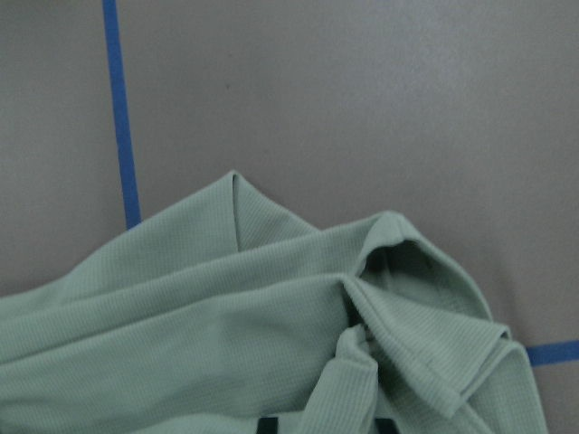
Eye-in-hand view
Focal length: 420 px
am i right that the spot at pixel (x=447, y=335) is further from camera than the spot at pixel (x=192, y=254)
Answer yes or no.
no
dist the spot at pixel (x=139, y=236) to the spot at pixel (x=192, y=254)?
Just about 3.6 centimetres.
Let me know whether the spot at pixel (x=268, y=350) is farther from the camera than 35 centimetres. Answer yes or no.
no
